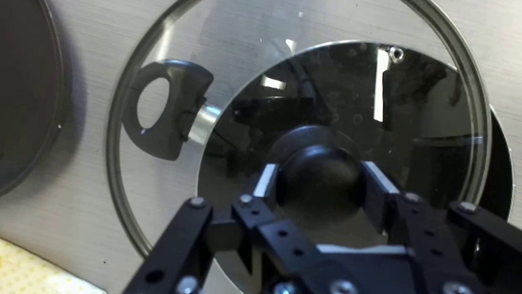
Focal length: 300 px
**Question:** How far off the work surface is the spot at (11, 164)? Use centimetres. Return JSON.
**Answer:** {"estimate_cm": 2.6}

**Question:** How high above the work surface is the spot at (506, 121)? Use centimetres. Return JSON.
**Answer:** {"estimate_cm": 0.0}

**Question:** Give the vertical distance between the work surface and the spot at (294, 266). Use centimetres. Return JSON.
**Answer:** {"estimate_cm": 26.4}

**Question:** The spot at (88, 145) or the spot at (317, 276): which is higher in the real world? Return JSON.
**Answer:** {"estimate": "spot at (317, 276)"}

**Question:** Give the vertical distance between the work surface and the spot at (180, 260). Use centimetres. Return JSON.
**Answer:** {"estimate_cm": 25.9}

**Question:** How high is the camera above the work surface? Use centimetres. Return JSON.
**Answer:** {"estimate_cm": 33.6}

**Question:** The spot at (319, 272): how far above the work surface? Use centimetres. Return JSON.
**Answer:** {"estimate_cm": 26.6}

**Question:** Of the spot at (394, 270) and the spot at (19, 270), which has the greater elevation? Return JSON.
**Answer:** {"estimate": "spot at (394, 270)"}

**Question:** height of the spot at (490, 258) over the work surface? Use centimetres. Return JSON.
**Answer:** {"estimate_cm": 23.5}

